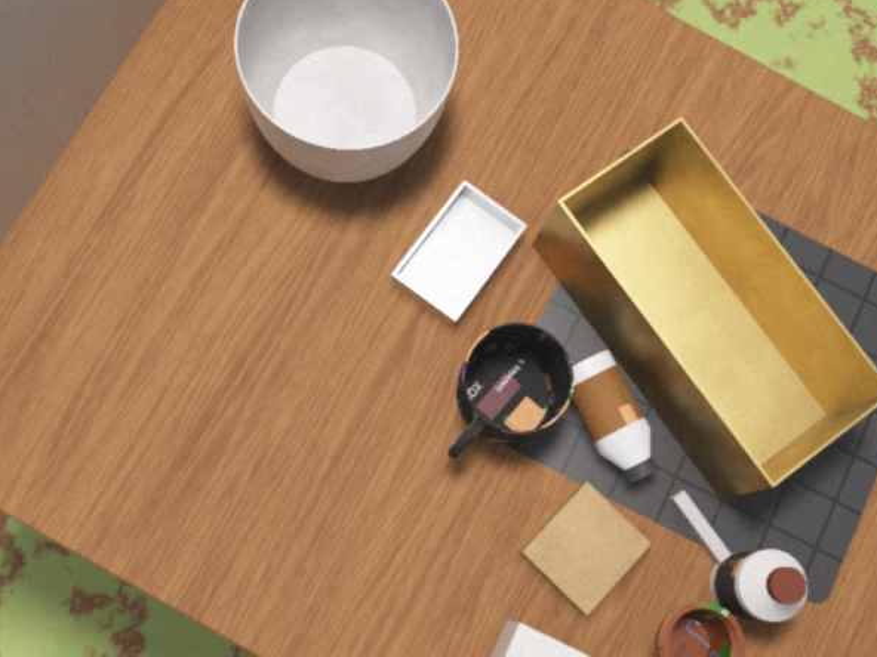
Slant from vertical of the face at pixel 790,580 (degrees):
90
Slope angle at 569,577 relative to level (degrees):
0
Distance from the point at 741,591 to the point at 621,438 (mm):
163
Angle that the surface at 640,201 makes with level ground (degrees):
0
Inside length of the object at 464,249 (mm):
107
